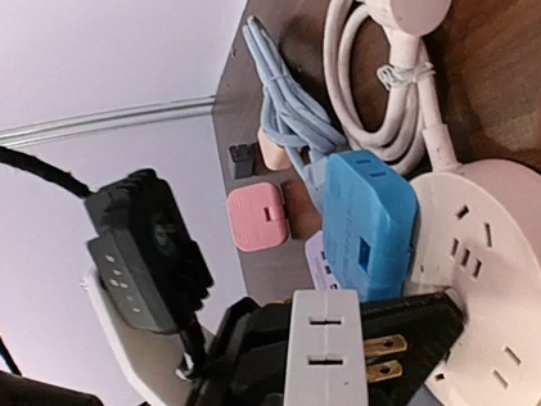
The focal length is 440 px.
Checking: how far is the spot at pixel <170, 161> from my camera right now, in mm?
=> It's roughly 839 mm from the lens.
Give the depth of the spot at pixel <301, 251> relative to the camera. In mm, please.
=> 413 mm or so.
Taking the spot at pixel <390, 1> as the closer one, how much farther is the spot at pixel <221, 217>, in mm?
=> 697 mm more distance.
Estimate how far from the lens the spot at pixel <355, 384> is. In mm, please.
=> I'd estimate 80 mm.
Which is the more faraway one, the spot at pixel <79, 262> or the spot at pixel <126, 260>?
=> The spot at pixel <79, 262> is the more distant one.
How far off is the spot at pixel <170, 161> from the spot at pixel <221, 217>, in mm?
=> Around 150 mm, point to point.
